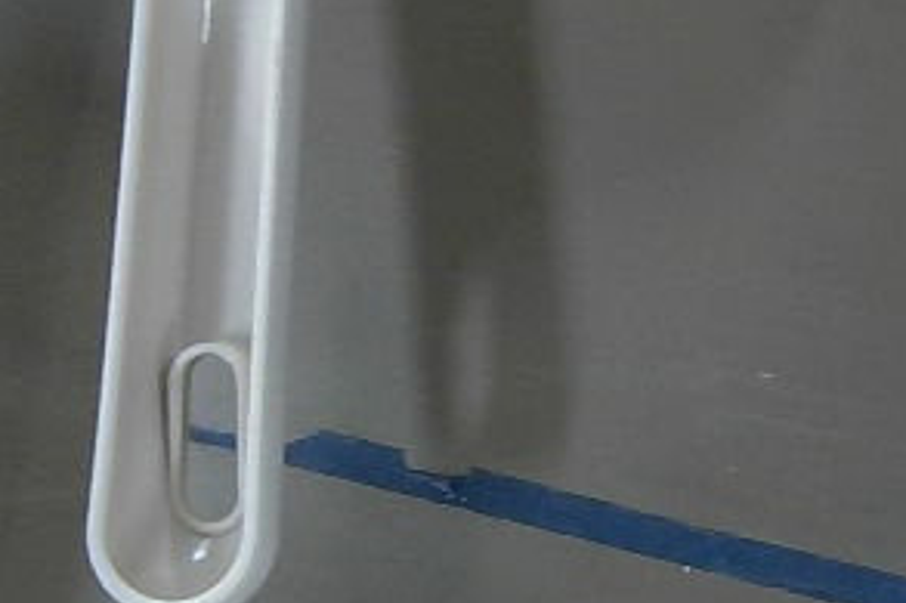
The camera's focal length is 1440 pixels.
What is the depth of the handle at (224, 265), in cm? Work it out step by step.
Real span ≈ 2.8 cm
Opposite edges: (115, 261), (285, 268)
Apparent span = √((285 - 115)² + (268 - 261)²) = 170 px
Distance from the camera = focal length × real span / apparent span = 1440 × 2.8 / 170 = 23.7 cm
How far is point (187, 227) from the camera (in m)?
0.248
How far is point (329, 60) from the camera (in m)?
0.322
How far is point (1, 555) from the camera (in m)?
0.336
